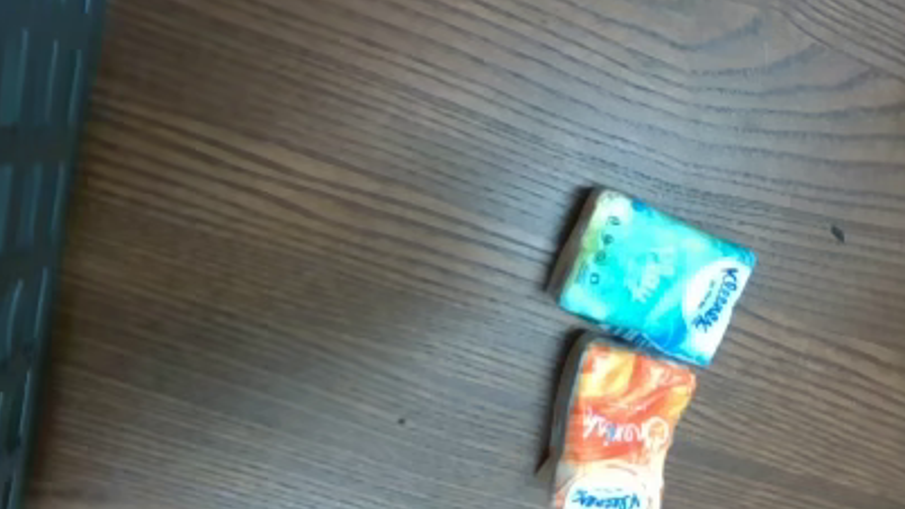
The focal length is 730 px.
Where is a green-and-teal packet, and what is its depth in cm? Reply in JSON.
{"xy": [649, 278], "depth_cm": 30.2}
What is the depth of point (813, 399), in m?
0.360
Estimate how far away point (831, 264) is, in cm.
34.8
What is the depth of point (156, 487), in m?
0.309
